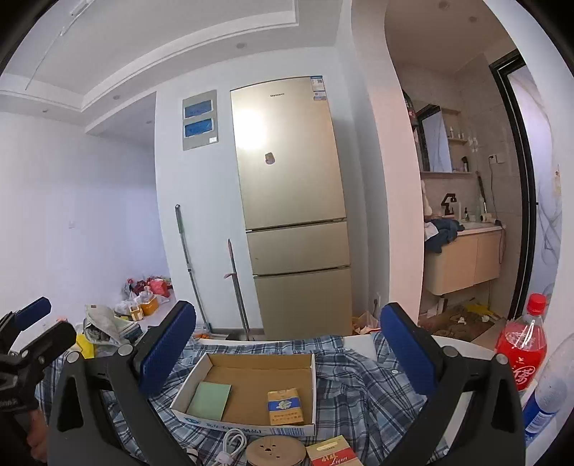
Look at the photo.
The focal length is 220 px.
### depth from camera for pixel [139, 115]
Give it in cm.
approx. 194.1 cm

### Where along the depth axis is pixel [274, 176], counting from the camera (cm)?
approx. 108.7 cm

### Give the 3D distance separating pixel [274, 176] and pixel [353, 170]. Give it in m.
approx. 0.753 m

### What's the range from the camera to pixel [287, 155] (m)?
approx. 1.065 m

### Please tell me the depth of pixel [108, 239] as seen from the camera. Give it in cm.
approx. 228.2 cm

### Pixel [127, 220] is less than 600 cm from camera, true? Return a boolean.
true

